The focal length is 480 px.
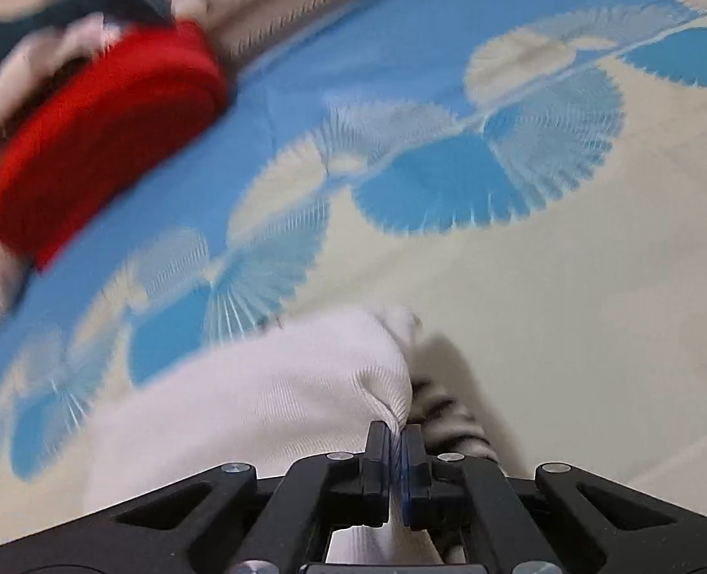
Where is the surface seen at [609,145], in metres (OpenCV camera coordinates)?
(0.185, -0.108, 0.307)

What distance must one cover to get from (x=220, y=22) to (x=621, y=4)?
1009mm

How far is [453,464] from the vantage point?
9.5cm

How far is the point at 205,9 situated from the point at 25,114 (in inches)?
22.59

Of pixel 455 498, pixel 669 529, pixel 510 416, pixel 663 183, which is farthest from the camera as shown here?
pixel 663 183

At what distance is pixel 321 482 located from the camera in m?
0.084

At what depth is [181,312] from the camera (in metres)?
0.467

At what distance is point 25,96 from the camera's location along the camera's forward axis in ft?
2.454

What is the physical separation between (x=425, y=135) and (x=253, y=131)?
1.121ft

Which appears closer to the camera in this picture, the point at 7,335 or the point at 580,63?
the point at 580,63

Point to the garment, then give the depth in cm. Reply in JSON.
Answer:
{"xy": [287, 398], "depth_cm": 18.6}

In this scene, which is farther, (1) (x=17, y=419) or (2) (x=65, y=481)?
(1) (x=17, y=419)

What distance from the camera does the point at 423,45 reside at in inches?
22.80

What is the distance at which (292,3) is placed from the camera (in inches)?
43.01

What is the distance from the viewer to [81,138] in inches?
29.22

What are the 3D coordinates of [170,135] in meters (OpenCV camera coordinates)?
(-0.337, -0.279, 0.804)

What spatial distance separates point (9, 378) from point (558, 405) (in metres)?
0.854

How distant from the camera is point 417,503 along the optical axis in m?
0.087
